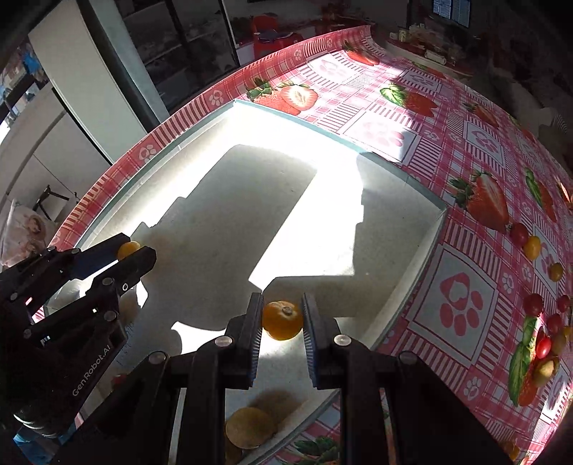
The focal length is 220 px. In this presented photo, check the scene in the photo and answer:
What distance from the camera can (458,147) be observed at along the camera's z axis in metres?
0.171

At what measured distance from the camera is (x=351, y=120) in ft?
0.654

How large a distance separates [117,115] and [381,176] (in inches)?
50.35

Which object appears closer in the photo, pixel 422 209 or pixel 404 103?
pixel 422 209

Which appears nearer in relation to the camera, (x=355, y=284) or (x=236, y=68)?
(x=355, y=284)

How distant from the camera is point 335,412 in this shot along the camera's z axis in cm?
9.9

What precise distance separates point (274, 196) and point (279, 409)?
0.469 ft

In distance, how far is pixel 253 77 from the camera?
202 millimetres

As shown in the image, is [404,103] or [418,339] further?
[404,103]

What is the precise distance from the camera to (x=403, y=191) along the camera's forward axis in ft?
0.418

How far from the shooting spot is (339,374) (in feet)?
0.211

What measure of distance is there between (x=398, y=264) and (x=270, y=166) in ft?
0.401

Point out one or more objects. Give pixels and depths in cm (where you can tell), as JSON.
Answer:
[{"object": "pink strawberry-print tablecloth", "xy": [465, 286], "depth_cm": 11.6}, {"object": "stem dimple", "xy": [287, 310], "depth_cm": 11.1}, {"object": "red fruit", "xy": [120, 380]}]

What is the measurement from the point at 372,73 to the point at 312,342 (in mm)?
389

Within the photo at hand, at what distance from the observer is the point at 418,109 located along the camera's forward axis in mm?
204

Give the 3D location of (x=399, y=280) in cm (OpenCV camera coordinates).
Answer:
(7.5, 2.3, 12.3)

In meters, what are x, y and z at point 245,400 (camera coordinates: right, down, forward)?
(-0.021, 0.092, 0.105)

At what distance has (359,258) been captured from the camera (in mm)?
134
